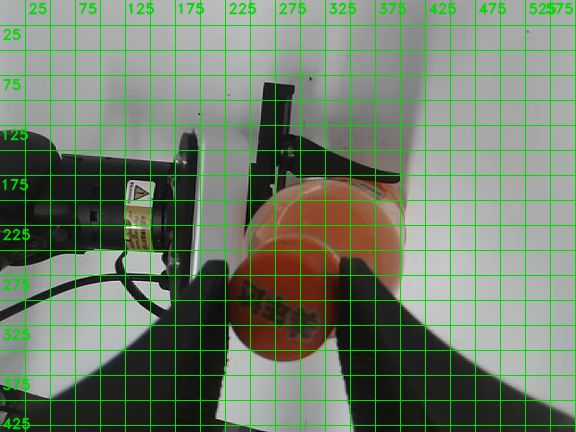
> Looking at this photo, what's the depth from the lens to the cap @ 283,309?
about 0.106 meters
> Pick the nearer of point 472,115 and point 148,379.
point 148,379
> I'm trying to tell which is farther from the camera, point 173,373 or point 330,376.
point 330,376
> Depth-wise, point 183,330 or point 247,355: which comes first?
point 183,330
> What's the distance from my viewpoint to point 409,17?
about 0.321 meters
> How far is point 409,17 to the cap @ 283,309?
about 0.281 meters
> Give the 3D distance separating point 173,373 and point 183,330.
about 0.013 meters
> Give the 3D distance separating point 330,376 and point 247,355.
about 0.073 meters
